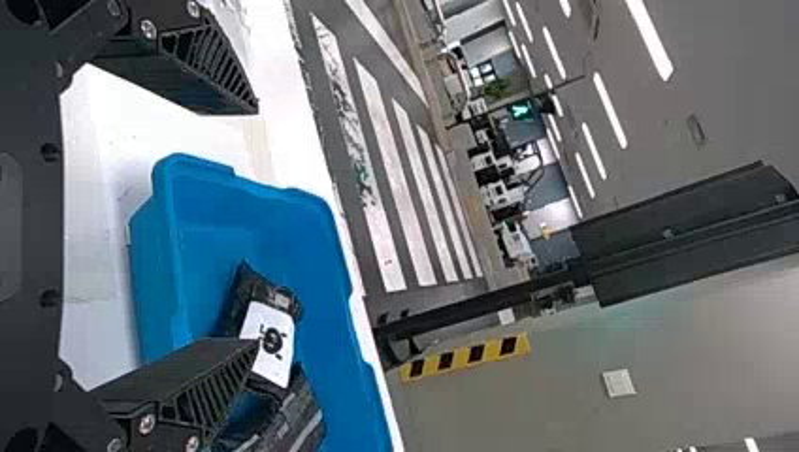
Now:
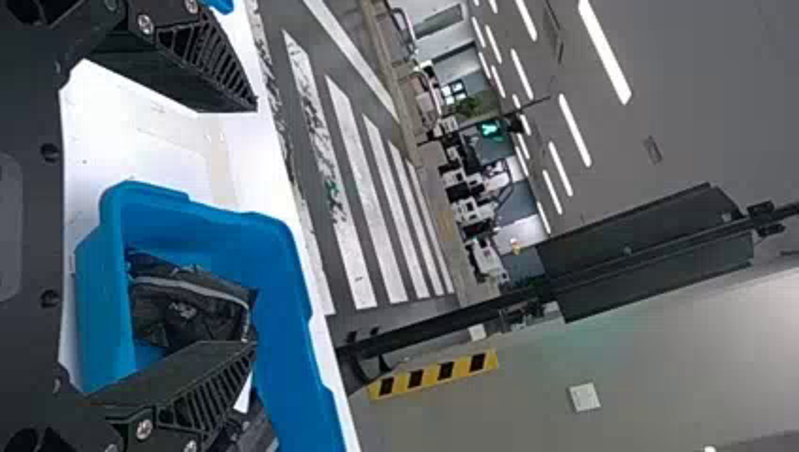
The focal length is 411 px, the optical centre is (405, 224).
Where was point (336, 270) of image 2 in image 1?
[366, 254]
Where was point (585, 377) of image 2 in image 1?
[617, 362]
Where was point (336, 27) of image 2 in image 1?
[363, 8]
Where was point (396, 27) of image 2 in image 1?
[424, 7]
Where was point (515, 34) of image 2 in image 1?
[547, 11]
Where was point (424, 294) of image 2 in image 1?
[453, 278]
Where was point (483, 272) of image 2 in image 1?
[512, 256]
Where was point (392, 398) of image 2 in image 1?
[423, 379]
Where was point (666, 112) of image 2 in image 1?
[711, 88]
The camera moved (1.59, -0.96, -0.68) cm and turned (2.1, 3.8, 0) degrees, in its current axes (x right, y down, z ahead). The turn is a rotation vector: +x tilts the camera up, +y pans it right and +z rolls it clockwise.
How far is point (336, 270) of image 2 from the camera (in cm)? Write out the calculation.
Same point in image 1: (366, 254)
Lens distortion: small
Corrected for the turn = (366, 254) rotated by (-2.1, -3.8, 0) degrees = (338, 270)
Parallax in x = 338 - 336 = 2 px, too small to triangulate
Depth ≈ 263.4 cm
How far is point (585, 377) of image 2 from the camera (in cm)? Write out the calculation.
Same point in image 1: (617, 362)
Lens distortion: small
Corrected for the turn = (617, 362) rotated by (-2.1, -3.8, 0) degrees = (586, 374)
Parallax in y = 374 - 377 = -3 px, too small to triangulate
Depth ≈ 214.6 cm
